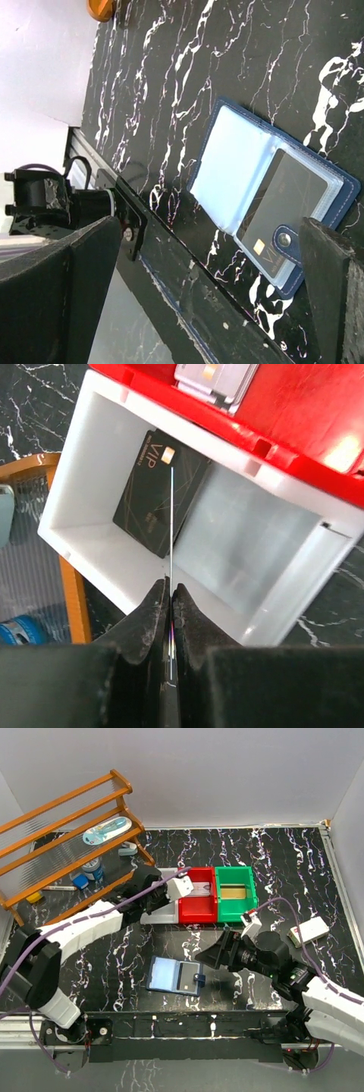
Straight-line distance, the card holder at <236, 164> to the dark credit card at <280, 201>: 0.057 metres.
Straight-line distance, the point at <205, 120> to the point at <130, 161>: 0.194 metres.
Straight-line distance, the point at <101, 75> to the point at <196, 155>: 0.365 metres.
